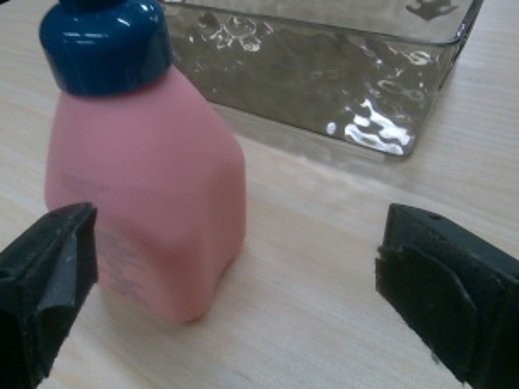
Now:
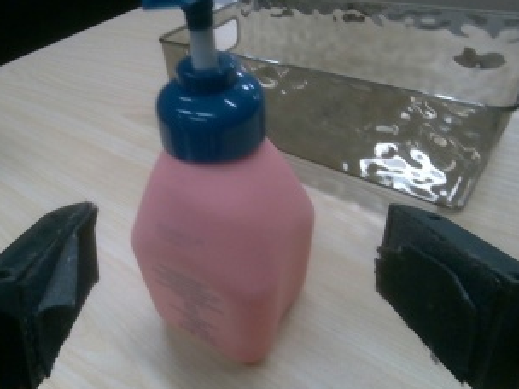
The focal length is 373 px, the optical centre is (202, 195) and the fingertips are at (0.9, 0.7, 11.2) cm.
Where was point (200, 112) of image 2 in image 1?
[88, 34]
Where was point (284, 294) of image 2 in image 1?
[214, 246]
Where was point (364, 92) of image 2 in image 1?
[307, 38]
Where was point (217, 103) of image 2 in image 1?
[108, 21]
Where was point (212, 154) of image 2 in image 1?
[107, 84]
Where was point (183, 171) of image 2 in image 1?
[81, 110]
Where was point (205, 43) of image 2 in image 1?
out of view
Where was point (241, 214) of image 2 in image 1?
[148, 153]
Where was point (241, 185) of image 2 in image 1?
[145, 120]
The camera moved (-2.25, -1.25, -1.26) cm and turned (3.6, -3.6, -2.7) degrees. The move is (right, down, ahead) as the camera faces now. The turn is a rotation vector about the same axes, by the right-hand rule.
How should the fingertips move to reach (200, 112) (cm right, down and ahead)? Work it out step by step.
Match in image 1: (88, 34)
Lens distortion: small
Without the rotation = (88, 34) rotated by (-3.6, 3.6, 2.7) degrees = (122, 59)
Shift in x = 122 - 200 = -78 px
Pixels from centre = 122 - 202 = -80 px
Depth = (focal length · move right - pixels from centre · move ahead) / shift = (373 · (-2.25) - (-80) · (-1.26)) / (-78) = (-839.25 - 100.8) / (-78) = -940.05 / (-78) = 12.1 cm
Right of the camera = (x - centre x) · depth / focal length = (200 - 202) · 12.1 / 373 = -0.1 cm
Down from the camera = (y - centre y) · depth / focal length = (112 - 195) · 12.1 / 373 = -2.7 cm
Offset = (right, down, depth) - fingertips = (-0.1, -2.7, 12.1) - (0.9, 0.7, 11.2) = (-1.0, -3.4, 0.9) cm
Between the fingers? no
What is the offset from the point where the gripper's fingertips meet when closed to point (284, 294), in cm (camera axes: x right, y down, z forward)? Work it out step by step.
Match in image 1: (214, 246)
Lens distortion: small
Without the rotation = (214, 246) rotated by (-3.6, 3.6, 2.7) degrees = (235, 271)
Shift in x = 235 - 284 = -49 px
Pixels from centre = 235 - 202 = 33 px
Depth = (focal length · move right - pixels from centre · move ahead) / shift = (373 · (-2.25) - 33 · (-1.26)) / (-49) = (-839.25 - (-41.58)) / (-49) = -797.67 / (-49) = 16.3 cm
Right of the camera = (x - centre x) · depth / focal length = (284 - 202) · 16.3 / 373 = 3.6 cm
Down from the camera = (y - centre y) · depth / focal length = (294 - 195) · 16.3 / 373 = 4.3 cm
Offset = (right, down, depth) - fingertips = (3.6, 4.3, 16.3) - (0.9, 0.7, 11.2) = (2.7, 3.6, 5.1) cm
Between the fingers? no
